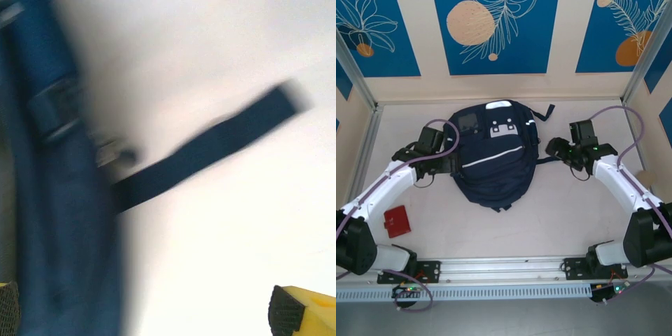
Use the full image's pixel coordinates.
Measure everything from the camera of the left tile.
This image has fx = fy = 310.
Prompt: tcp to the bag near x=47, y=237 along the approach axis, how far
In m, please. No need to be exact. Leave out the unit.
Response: 0.09

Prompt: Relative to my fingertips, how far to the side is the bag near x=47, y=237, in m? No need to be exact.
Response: left: 0.06

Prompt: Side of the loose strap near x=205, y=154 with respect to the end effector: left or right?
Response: right

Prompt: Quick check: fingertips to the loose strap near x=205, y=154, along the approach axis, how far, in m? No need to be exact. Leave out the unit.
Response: 0.15

